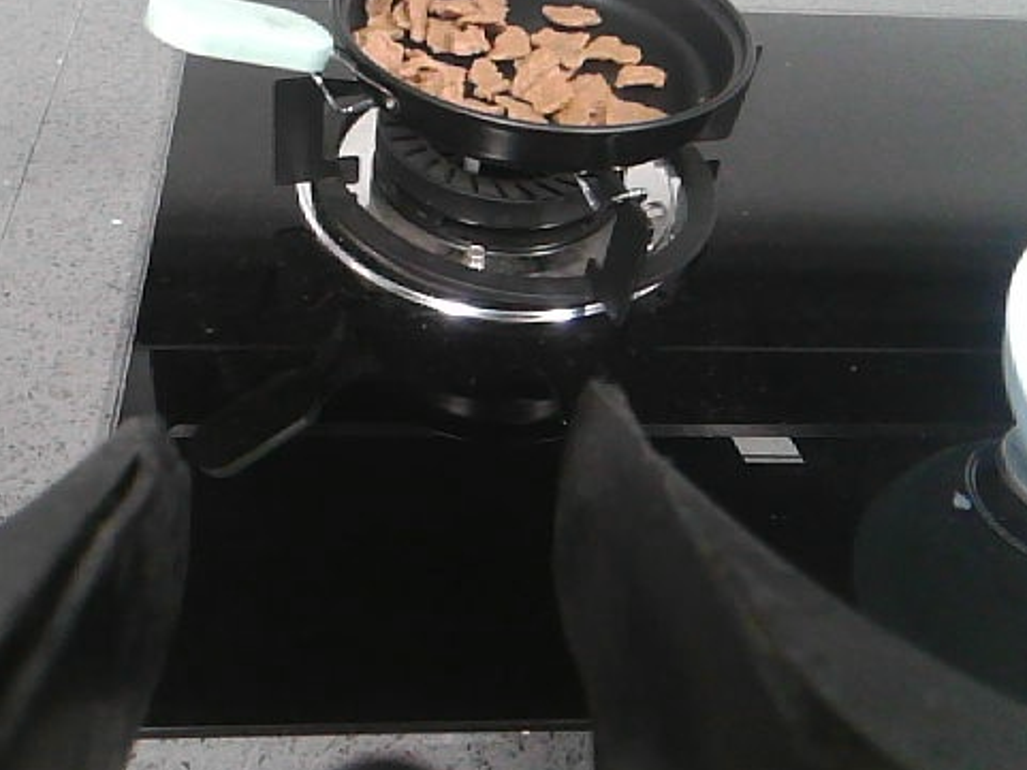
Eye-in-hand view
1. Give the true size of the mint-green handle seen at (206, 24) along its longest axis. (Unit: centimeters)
6.4cm.
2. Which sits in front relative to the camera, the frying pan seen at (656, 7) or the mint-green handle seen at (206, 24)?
The mint-green handle.
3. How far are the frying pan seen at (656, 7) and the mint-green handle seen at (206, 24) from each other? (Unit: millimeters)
216mm.
